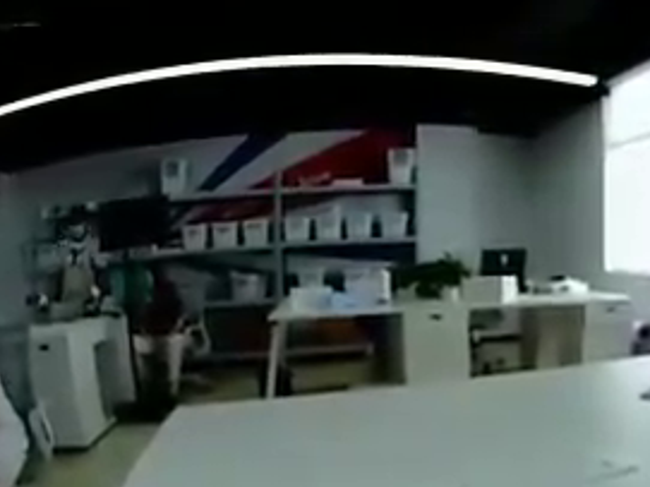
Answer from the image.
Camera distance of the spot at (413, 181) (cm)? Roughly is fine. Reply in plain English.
Close to 593 cm.
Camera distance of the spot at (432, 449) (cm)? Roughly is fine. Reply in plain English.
Close to 74 cm.
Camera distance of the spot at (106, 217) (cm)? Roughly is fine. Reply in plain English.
Close to 414 cm.
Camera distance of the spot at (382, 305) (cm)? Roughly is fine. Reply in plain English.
Close to 325 cm.
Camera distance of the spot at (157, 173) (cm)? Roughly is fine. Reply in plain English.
Close to 627 cm.
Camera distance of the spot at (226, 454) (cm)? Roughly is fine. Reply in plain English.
Close to 80 cm.
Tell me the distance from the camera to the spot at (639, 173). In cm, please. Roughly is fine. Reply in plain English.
Depth: 379 cm.
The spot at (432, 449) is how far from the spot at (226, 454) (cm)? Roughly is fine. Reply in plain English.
The distance is about 35 cm.
